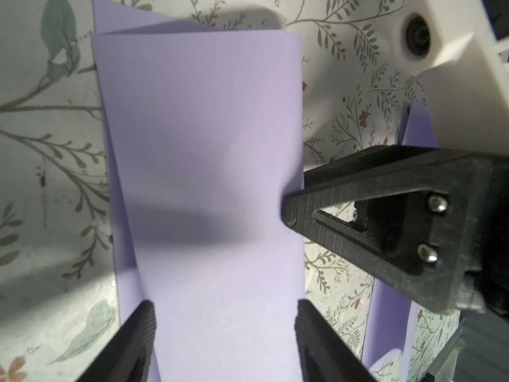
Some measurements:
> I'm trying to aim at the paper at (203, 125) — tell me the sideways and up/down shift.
9 millimeters left; 56 millimeters up.
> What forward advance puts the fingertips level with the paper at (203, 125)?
Approximately 45 millimeters.
